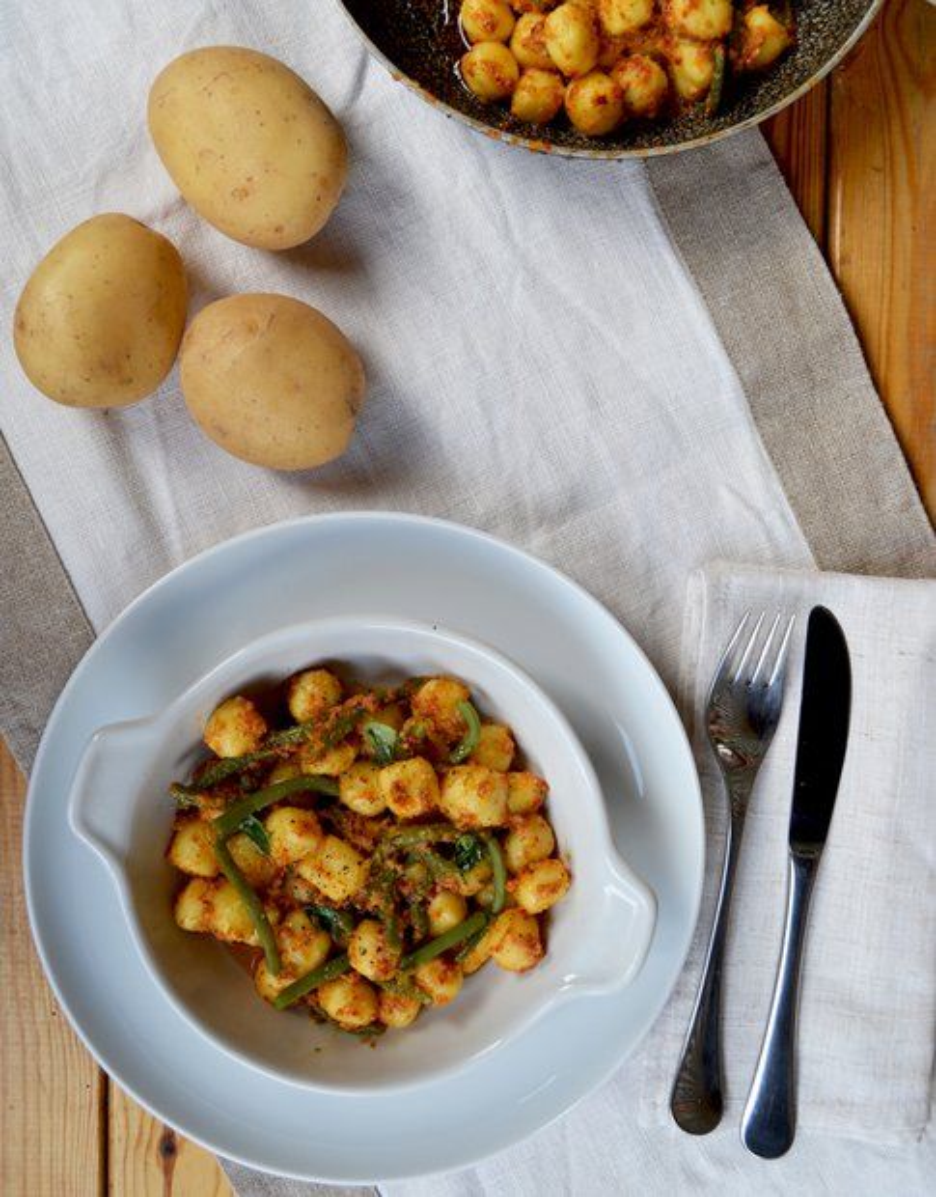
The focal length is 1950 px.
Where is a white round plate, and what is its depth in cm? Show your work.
Location: (302, 595)
Edge pixels: (220, 1151), (498, 543)
Apparent size = √((498 - 220)² + (1151 - 543)²) = 669 px
Actual size ≈ 26.0 cm
Distance from the camera = focal length × actual size / apparent size = 1950 × 26.0 / 669 = 75.8 cm
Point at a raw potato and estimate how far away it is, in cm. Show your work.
Location: (247, 145)
Edge pixels: (172, 62), (321, 226)
Apparent size = √((321 - 172)² + (226 - 62)²) = 222 px
Actual size ≈ 8.3 cm
Distance from the camera = focal length × actual size / apparent size = 1950 × 8.3 / 222 = 72.9 cm
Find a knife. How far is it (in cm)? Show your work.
Location: (803, 865)
Edge pixels: (769, 1159), (834, 618)
Apparent size = √((834 - 769)² + (1159 - 618)²) = 545 px
Actual size ≈ 21.7 cm
Distance from the camera = focal length × actual size / apparent size = 1950 × 21.7 / 545 = 77.6 cm
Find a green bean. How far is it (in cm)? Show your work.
Location: (249, 904)
Edge pixels: (217, 838), (278, 974)
Apparent size = √((278 - 217)² + (974 - 838)²) = 149 px
Actual size ≈ 5.6 cm
Distance from the camera = focal length × actual size / apparent size = 1950 × 5.6 / 149 = 73.3 cm
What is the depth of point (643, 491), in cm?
79.6
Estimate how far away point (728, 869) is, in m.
0.777
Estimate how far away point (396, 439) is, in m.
0.790
